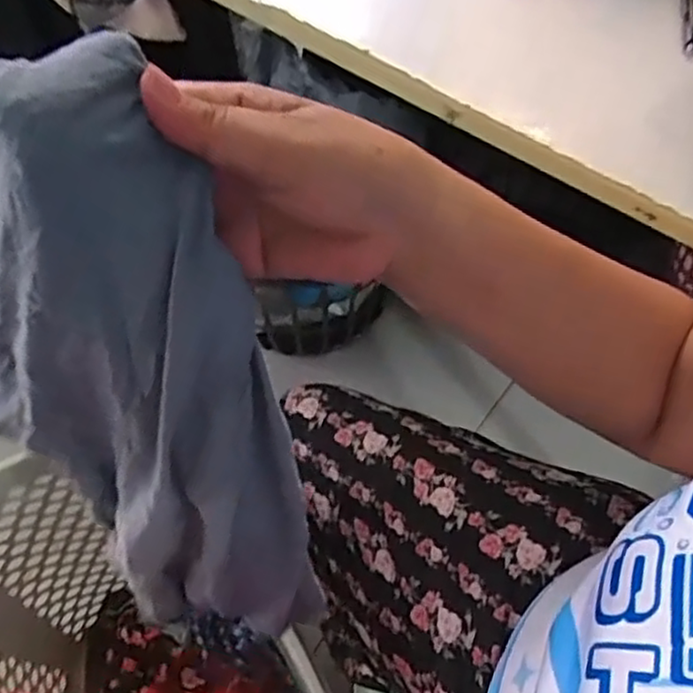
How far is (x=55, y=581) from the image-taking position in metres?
0.838

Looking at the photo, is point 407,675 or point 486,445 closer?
point 407,675

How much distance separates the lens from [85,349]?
299 mm

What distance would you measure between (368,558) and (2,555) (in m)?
0.445

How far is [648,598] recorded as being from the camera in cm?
26.0

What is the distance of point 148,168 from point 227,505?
0.181 meters

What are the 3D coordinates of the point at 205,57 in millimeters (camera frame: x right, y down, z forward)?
(-195, -406, 1084)

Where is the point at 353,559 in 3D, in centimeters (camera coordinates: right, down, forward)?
(0.6, 16.6, 53.3)

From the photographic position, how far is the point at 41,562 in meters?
0.806

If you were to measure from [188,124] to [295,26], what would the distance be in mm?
353

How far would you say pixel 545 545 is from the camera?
1.590ft

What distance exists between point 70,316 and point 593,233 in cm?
56.0

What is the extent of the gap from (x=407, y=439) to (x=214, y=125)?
34.4 centimetres

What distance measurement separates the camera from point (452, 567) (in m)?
0.489

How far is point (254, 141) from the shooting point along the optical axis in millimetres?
281

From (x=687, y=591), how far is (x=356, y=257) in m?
0.192

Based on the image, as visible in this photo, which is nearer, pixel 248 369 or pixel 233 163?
pixel 233 163

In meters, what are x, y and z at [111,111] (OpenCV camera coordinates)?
(-0.081, -0.081, 0.269)

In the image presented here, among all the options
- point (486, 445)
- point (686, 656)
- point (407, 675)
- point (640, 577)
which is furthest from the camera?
point (486, 445)

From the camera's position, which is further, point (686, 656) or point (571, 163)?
point (571, 163)

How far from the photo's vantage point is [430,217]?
0.311m

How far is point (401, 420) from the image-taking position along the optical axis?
592 millimetres

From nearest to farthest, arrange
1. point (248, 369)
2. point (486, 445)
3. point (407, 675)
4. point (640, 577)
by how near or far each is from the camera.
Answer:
point (640, 577) < point (248, 369) < point (407, 675) < point (486, 445)
